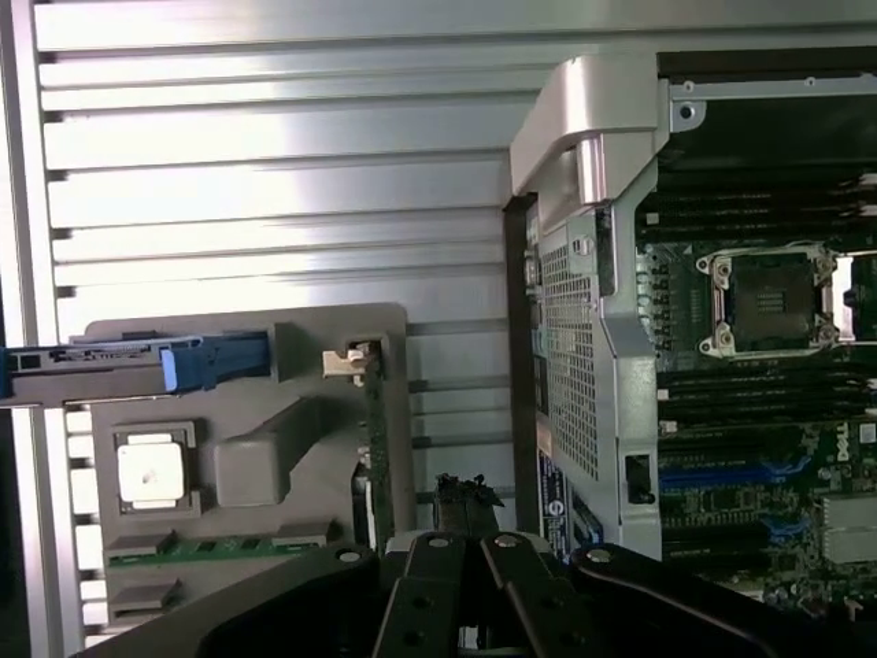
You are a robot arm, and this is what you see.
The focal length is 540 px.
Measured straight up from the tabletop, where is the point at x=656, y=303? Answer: Around 1.7 cm.
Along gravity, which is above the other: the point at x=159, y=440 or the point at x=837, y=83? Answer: The point at x=837, y=83.
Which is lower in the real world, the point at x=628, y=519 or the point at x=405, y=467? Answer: The point at x=405, y=467.
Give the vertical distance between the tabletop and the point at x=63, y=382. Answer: Around 15.7 cm.
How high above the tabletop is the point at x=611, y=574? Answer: Around 28.1 cm.
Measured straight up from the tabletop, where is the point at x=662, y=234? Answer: Around 1.8 cm.
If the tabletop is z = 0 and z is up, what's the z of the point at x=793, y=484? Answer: Around 1.6 cm.
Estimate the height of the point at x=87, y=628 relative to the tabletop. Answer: Around 0.0 cm.
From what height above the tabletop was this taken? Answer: Around 37.6 cm.
